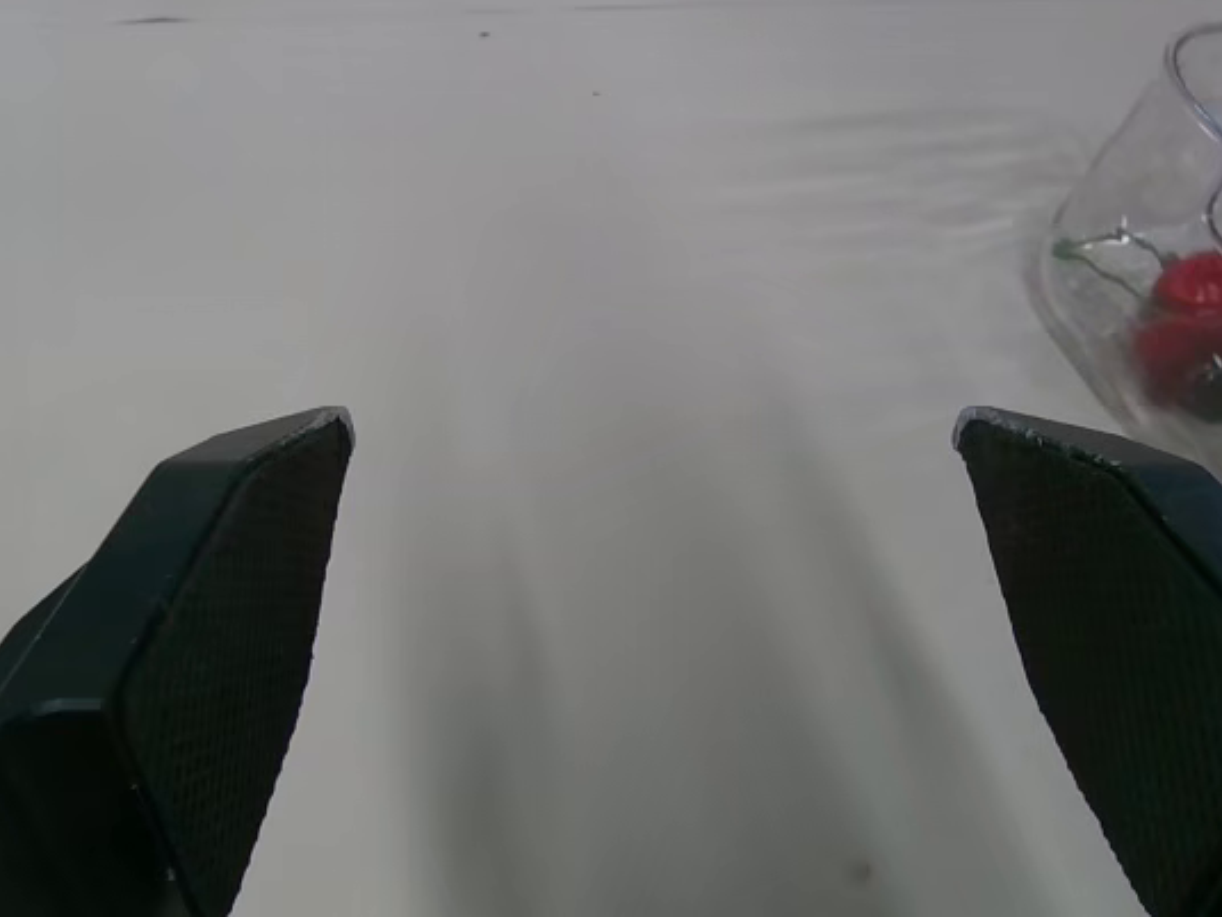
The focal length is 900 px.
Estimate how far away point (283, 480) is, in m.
0.082
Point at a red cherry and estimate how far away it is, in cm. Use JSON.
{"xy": [1204, 368], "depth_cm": 24.9}
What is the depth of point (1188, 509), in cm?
7.0
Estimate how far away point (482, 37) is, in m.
0.295
